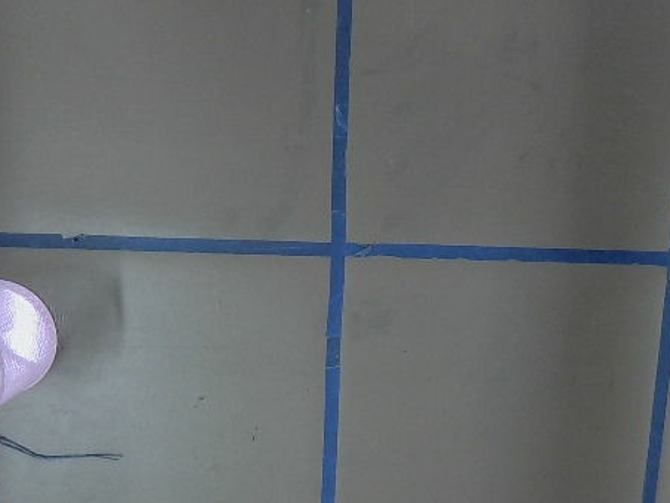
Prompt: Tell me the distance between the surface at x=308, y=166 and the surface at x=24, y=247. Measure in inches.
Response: 8.1

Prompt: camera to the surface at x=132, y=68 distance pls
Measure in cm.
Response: 46.6

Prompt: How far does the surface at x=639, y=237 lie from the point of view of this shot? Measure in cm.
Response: 48.6

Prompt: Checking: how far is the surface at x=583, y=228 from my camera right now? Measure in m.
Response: 0.484

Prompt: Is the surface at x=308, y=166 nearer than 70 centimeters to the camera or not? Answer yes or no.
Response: Yes

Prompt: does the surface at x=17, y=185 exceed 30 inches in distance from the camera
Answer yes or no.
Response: No

